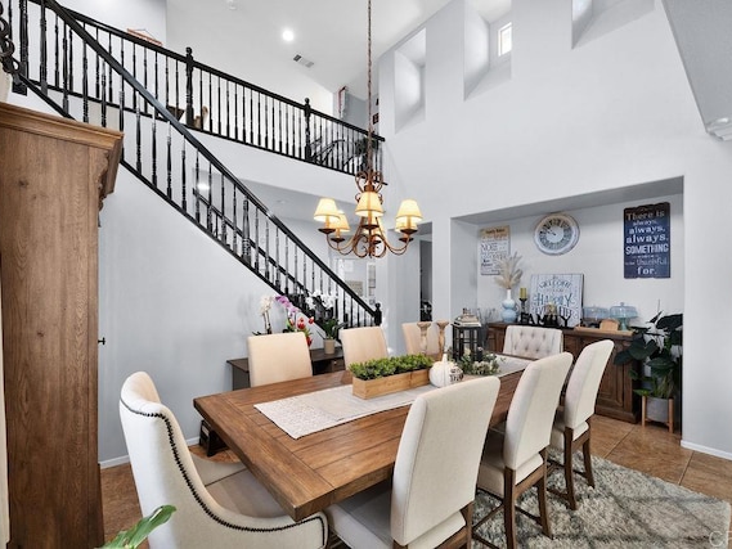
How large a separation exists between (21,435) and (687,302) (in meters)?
4.25

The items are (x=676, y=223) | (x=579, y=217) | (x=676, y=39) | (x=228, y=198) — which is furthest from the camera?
(x=228, y=198)

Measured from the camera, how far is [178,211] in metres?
2.90

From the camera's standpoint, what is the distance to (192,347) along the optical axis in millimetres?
2949

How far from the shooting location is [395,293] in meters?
5.72

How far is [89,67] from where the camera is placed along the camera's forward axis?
4.30m

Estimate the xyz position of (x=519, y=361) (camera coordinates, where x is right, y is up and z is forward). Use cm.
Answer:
(120, -68, 273)

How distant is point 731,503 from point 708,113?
2551mm

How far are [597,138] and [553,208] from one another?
0.88 meters

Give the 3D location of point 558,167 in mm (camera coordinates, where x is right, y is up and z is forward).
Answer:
(2046, 1131, 3676)

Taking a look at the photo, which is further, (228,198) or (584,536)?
(228,198)

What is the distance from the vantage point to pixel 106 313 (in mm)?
2602

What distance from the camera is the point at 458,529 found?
1379 millimetres

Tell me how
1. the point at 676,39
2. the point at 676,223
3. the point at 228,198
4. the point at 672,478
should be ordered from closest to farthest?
the point at 676,39 → the point at 672,478 → the point at 676,223 → the point at 228,198

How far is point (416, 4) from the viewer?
4.98 metres

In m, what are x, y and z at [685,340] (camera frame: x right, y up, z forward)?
(2.70, -0.55, 2.91)

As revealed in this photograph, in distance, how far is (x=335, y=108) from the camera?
7.68 meters

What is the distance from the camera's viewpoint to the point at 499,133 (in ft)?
13.7

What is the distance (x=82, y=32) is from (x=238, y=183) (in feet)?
4.88

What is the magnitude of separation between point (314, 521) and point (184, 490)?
1.59ft

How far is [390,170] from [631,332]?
391 cm

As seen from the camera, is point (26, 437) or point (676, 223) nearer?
point (26, 437)

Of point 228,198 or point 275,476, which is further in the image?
point 228,198
